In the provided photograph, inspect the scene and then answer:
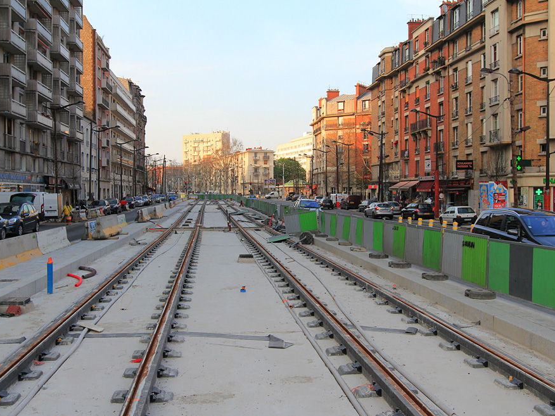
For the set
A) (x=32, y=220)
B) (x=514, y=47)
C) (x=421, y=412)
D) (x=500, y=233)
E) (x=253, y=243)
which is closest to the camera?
(x=421, y=412)

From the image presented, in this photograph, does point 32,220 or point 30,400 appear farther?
point 32,220

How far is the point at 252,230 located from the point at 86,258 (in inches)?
622

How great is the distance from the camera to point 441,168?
178ft

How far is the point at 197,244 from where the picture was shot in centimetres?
2256

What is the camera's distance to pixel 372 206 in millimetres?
45167

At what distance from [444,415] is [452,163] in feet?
167

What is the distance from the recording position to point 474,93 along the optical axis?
47.7 meters

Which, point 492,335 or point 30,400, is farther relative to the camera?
point 492,335

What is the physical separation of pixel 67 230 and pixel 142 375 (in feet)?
87.0

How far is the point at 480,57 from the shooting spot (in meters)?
46.4

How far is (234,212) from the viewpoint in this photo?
55.2 metres

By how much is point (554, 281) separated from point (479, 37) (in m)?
44.8

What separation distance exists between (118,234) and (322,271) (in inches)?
558

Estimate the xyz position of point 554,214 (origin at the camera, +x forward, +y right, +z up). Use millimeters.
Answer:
(12681, 6933, -175)

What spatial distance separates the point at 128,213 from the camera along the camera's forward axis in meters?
53.4

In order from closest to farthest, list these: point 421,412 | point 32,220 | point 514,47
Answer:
point 421,412 → point 32,220 → point 514,47

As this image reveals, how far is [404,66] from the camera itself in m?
63.6

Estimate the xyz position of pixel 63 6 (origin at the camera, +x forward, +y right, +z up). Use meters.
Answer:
(55.87, -23.58, 22.22)

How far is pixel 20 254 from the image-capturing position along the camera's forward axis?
49.2 feet

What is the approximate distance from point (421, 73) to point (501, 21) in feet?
57.9

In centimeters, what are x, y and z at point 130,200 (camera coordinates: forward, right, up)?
(6804, -1979, 102)

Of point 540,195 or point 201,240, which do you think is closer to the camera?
point 201,240
